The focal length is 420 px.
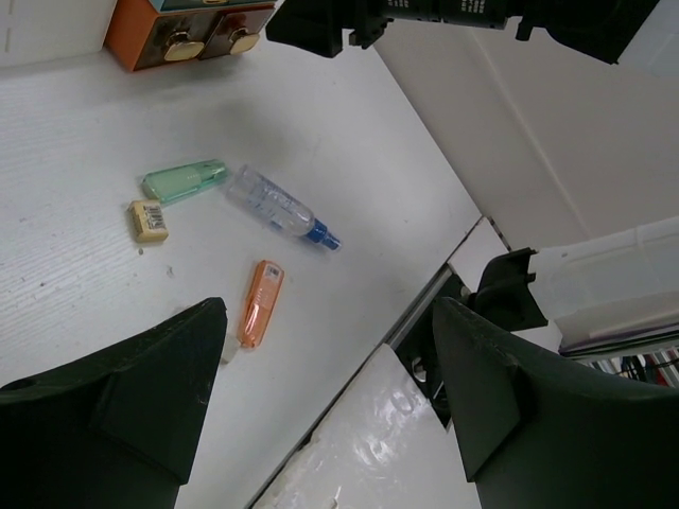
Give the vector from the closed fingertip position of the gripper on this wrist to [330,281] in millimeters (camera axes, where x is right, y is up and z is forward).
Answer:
(-7, -7, 306)

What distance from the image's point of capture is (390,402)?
0.442m

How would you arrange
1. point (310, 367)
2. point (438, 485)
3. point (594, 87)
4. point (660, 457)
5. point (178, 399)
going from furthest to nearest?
1. point (594, 87)
2. point (438, 485)
3. point (310, 367)
4. point (178, 399)
5. point (660, 457)

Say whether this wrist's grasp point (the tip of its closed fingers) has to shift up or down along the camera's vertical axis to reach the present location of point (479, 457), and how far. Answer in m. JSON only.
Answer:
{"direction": "down", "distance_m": 0.032}

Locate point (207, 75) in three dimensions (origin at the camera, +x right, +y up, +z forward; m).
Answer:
(-0.146, 0.200, 0.446)

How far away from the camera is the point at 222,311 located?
5.78 inches

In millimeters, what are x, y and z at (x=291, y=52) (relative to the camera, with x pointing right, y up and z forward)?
(-70, 284, 563)

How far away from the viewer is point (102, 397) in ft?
0.242

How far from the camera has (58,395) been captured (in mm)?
64

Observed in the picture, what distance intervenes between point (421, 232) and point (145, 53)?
1.333 feet

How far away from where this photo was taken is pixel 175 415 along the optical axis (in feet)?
0.343

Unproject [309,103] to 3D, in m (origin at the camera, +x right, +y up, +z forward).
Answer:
(-0.044, 0.208, 0.548)

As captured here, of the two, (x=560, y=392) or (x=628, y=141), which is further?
(x=628, y=141)

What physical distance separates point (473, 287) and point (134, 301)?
48.6 cm

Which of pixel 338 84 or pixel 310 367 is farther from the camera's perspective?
pixel 338 84

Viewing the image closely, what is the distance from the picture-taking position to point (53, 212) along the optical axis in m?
0.299

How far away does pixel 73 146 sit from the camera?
1.070 feet

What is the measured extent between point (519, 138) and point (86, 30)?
61.6 centimetres

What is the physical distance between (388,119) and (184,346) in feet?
2.044

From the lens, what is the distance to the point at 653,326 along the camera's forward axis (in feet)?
2.212

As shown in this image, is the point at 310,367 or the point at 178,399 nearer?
the point at 178,399

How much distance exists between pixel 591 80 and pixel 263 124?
1.601 ft

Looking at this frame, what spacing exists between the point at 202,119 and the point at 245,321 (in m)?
0.213

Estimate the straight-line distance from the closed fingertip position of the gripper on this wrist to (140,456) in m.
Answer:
0.077

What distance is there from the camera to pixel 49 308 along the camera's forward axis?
0.907 feet

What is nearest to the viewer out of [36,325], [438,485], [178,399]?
[178,399]

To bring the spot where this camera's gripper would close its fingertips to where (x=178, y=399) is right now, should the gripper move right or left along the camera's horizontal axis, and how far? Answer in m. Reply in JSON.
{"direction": "left", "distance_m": 0.036}
